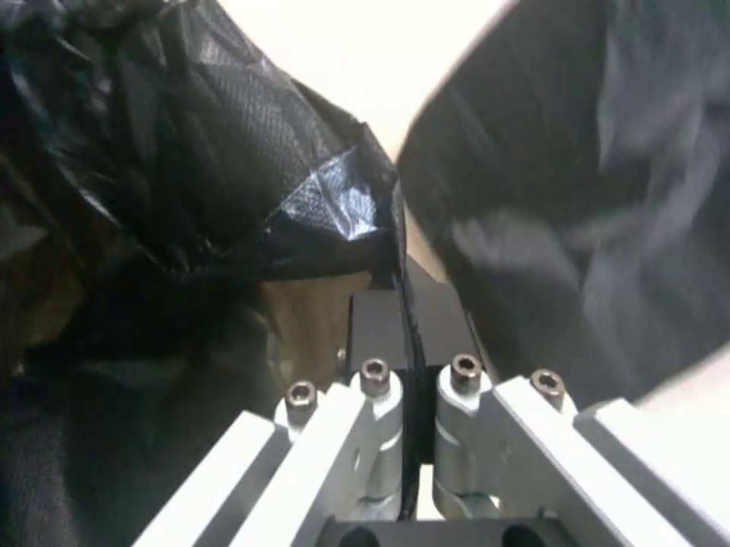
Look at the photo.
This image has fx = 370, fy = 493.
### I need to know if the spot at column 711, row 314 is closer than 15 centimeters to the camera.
nope

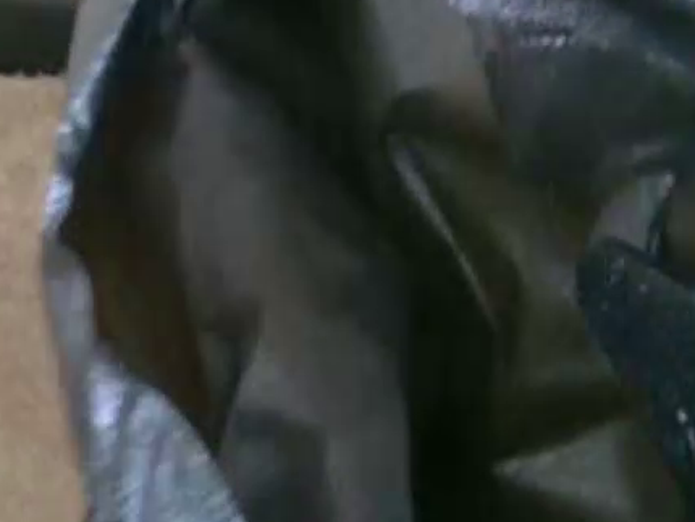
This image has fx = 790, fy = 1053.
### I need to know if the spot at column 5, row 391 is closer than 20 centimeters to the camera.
nope

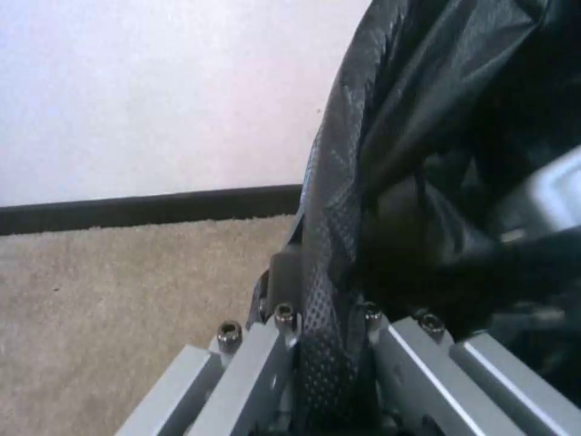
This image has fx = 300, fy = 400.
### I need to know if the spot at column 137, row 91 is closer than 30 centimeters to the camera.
nope

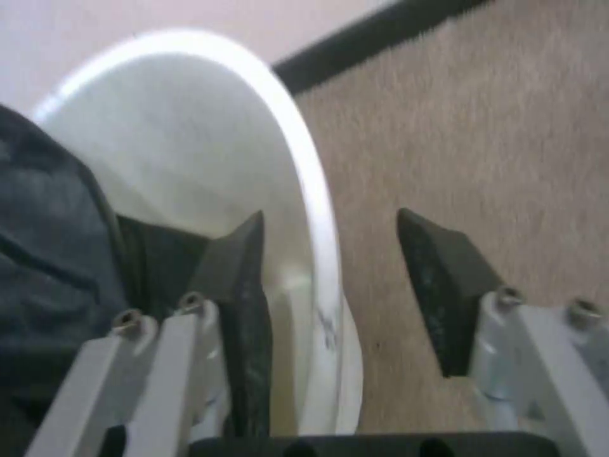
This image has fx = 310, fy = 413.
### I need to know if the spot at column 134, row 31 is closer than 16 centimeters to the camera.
nope

